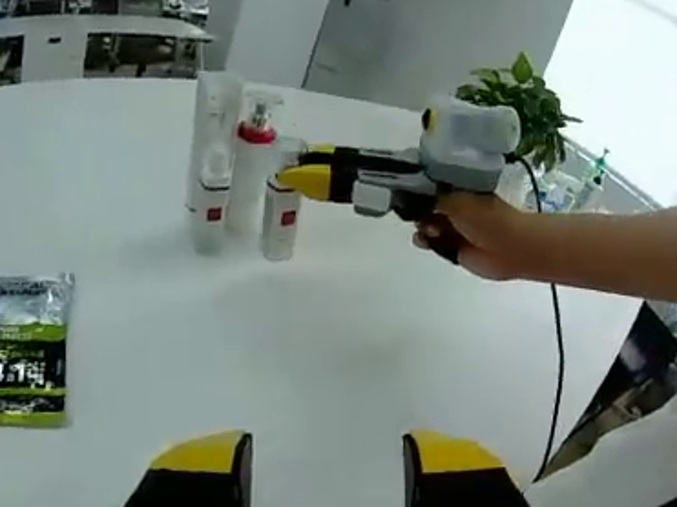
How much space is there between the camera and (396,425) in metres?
0.299

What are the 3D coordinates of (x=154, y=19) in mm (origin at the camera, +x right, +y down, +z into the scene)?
(-1457, -1897, 2423)

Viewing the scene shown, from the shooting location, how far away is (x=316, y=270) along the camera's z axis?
438 mm

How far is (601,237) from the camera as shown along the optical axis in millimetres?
271

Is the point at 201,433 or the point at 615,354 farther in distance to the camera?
the point at 615,354

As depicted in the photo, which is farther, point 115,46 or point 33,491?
point 115,46

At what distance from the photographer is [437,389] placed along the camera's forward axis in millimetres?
346

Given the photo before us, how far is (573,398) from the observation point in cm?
39.0

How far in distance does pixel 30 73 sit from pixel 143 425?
2283 mm

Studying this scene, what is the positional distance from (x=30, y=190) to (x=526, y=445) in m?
0.644

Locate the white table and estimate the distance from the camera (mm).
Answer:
(323, 343), 351 mm

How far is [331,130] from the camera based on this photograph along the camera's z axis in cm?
90.9

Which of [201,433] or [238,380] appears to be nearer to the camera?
[201,433]

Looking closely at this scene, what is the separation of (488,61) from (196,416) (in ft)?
9.203

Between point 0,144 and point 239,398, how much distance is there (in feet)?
1.895

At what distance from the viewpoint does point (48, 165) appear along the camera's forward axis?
1.415 feet

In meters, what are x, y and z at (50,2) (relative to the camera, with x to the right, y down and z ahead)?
(-2.776, -2.483, 2.354)

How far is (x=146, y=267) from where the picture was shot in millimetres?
352
